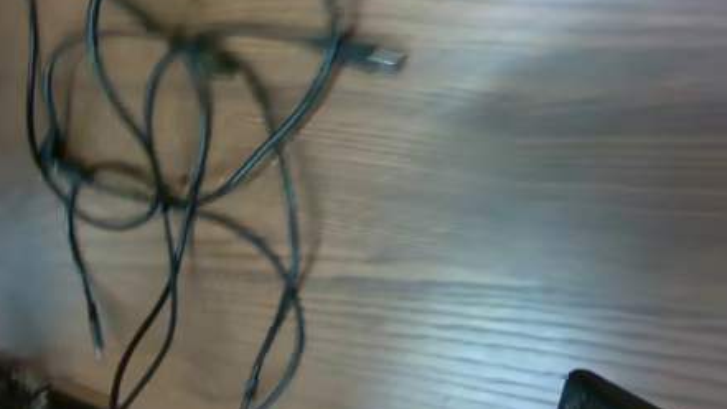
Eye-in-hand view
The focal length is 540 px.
1. Does the desk at (569, 203) lie beyond 490 mm of the camera?
no
2. distance from camera to point (337, 91)? Report lengths in millimetres.
about 278 mm
3. Determine whether point (98, 25) is positioned at a distance of less than 800 mm from the camera.
yes
4. What's the distance to point (221, 61) from the camera position? Report lengths in millimetres.
about 297 mm
5. I'd like the distance from the camera to point (287, 18). Report lengths in millimetres.
about 275 mm
